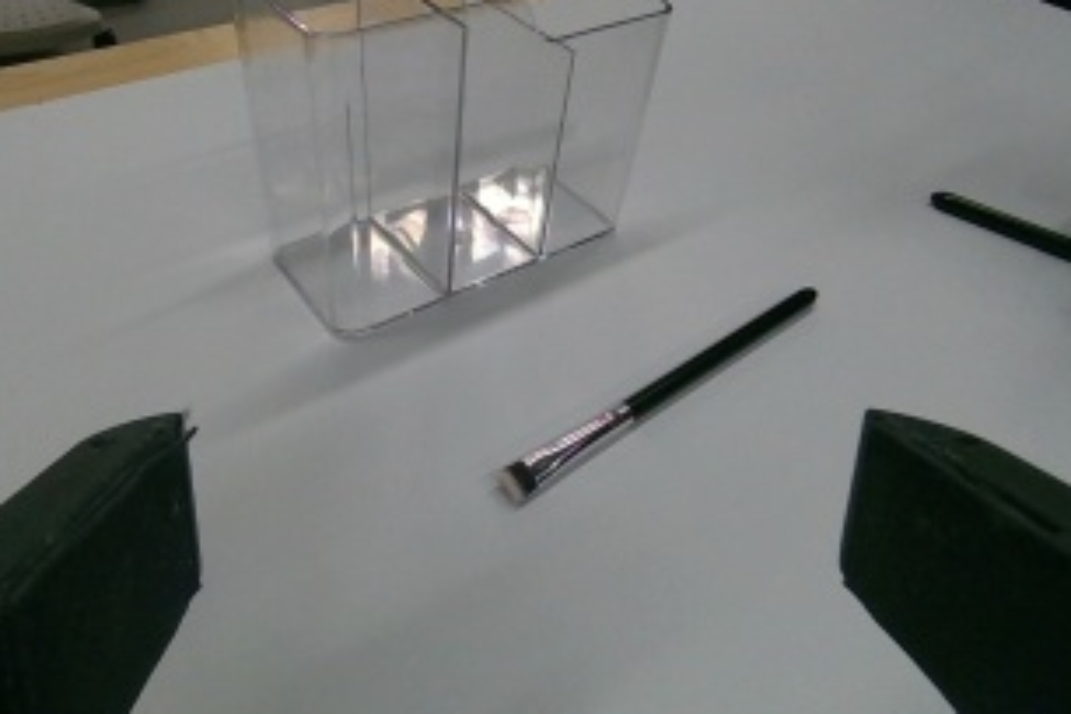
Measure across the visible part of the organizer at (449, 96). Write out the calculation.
True size ≈ 13.2 cm
Opposite edges: (260, 159), (631, 159)
Size in the image = 631 − 260 = 371 px
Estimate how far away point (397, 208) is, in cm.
22.9
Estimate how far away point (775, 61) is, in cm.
41.8
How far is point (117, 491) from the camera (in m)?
0.08
